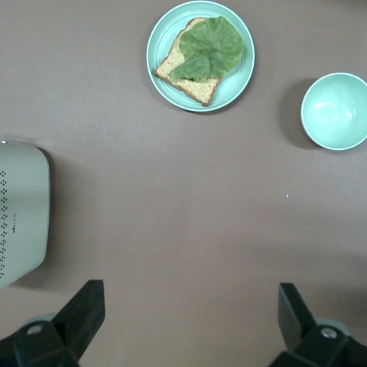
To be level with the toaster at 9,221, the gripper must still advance 30.0 centimeters.
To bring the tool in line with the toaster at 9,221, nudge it left.
